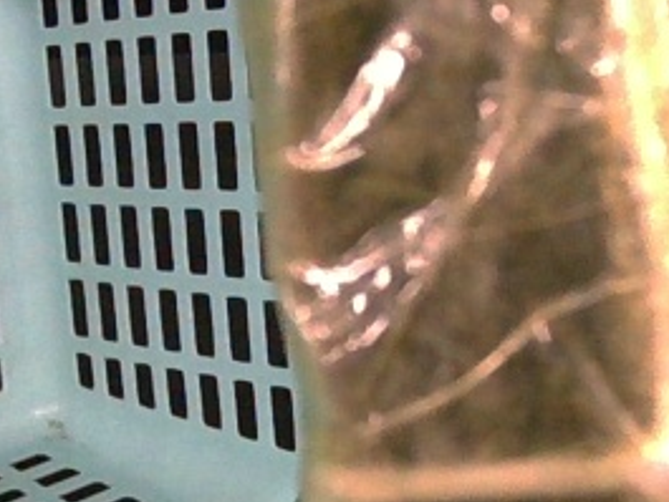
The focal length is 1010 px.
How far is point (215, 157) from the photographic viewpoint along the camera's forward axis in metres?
0.302

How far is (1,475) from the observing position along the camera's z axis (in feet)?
1.106

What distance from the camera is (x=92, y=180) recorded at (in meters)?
0.390

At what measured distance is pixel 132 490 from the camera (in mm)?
324

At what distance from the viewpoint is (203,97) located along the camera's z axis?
11.90 inches

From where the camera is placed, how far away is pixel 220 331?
1.042ft

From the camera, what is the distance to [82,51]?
331 millimetres

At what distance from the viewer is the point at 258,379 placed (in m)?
0.314
